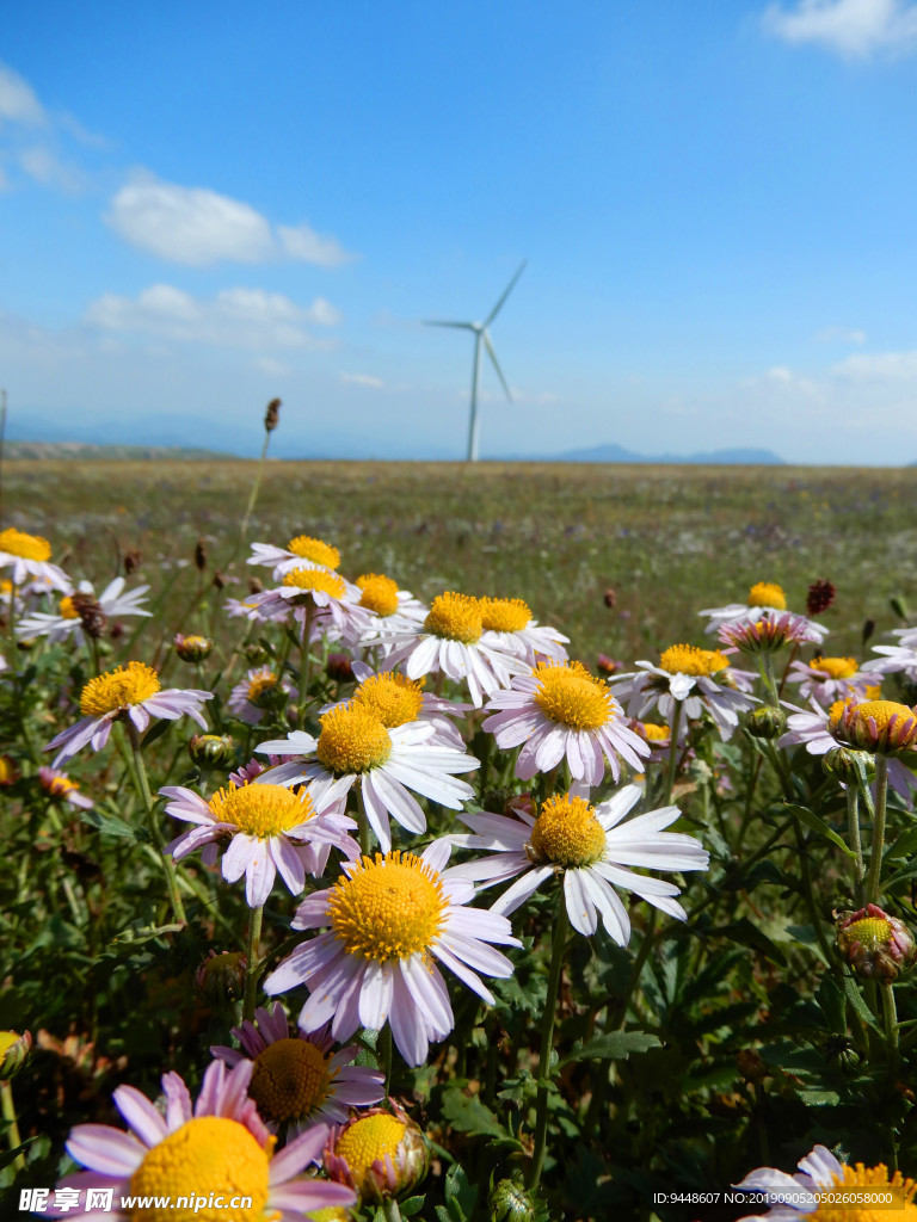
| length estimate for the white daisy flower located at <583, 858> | 55 millimeters |
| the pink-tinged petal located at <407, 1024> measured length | 17 millimeters |
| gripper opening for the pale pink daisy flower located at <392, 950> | 43 millimeters |
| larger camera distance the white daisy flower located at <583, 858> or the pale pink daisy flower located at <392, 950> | The white daisy flower |
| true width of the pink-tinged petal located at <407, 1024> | 5 millimeters |
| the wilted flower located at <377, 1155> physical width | 17 millimeters |
